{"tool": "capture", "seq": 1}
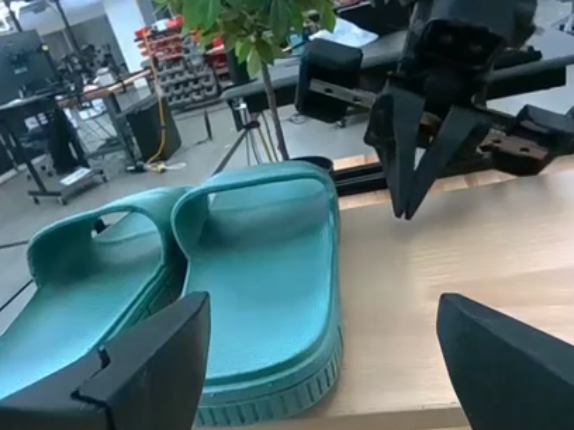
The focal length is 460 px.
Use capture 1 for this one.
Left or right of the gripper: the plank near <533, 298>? Right.
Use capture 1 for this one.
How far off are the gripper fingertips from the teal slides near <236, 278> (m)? 0.130 meters.
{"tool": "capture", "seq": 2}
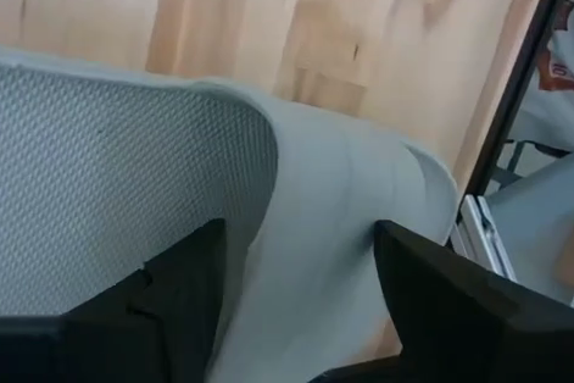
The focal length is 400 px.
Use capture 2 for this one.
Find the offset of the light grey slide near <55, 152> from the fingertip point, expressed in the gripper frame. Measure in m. 0.062 meters left, 0.026 meters up, 0.005 meters back.
